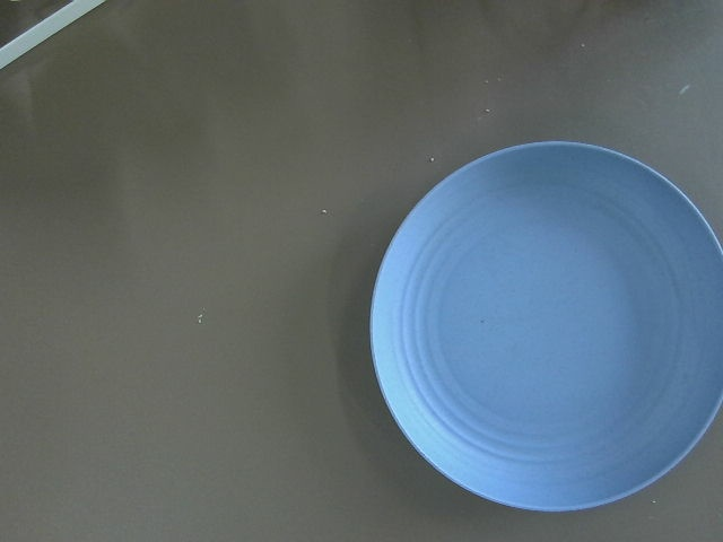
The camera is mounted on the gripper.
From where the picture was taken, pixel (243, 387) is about 343 mm away.
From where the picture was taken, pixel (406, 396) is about 329 mm away.
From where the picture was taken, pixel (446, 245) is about 335 mm away.
